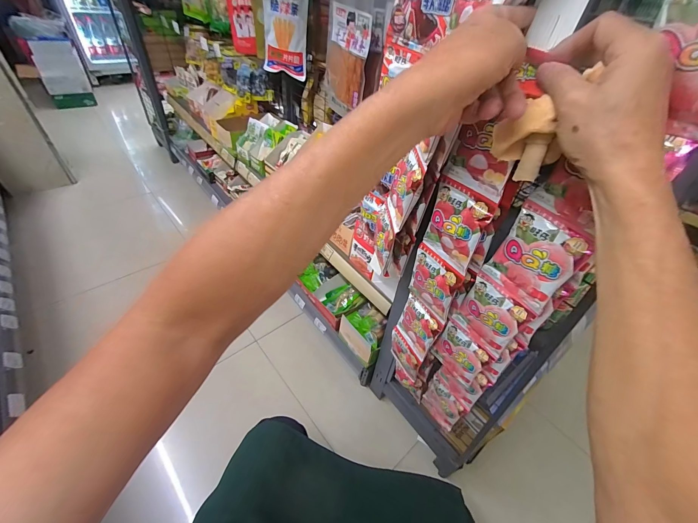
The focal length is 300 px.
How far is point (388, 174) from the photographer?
1.652ft

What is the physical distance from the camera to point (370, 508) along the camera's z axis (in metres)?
0.60

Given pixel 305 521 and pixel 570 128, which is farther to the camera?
pixel 305 521

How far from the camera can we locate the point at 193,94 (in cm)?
150.9

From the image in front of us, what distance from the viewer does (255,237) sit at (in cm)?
20.8

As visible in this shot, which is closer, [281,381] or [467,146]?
[467,146]

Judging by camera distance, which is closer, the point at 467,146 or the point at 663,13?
the point at 663,13

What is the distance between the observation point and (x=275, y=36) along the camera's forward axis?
926mm

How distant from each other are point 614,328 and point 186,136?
6.957ft

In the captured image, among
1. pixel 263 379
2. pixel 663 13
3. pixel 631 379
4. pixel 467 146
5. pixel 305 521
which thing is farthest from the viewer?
pixel 263 379

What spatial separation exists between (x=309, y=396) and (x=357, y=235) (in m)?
0.59

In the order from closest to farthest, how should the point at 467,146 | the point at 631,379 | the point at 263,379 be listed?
the point at 631,379 → the point at 467,146 → the point at 263,379

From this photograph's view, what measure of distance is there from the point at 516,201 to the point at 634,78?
0.17m

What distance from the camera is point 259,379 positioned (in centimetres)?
100.6

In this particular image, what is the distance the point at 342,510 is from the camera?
0.59m

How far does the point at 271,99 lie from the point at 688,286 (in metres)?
1.47

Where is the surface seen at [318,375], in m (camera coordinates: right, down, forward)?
(-0.104, 0.393, 1.043)

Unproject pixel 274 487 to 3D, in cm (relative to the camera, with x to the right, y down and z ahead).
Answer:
(-14.1, 42.9, 57.1)

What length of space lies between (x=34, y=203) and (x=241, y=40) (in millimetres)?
1536

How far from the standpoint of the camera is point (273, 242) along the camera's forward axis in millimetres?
213

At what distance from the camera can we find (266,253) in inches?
8.38

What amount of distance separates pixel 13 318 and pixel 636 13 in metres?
1.57

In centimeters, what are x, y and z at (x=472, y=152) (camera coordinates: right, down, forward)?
(14.8, -13.1, 36.2)
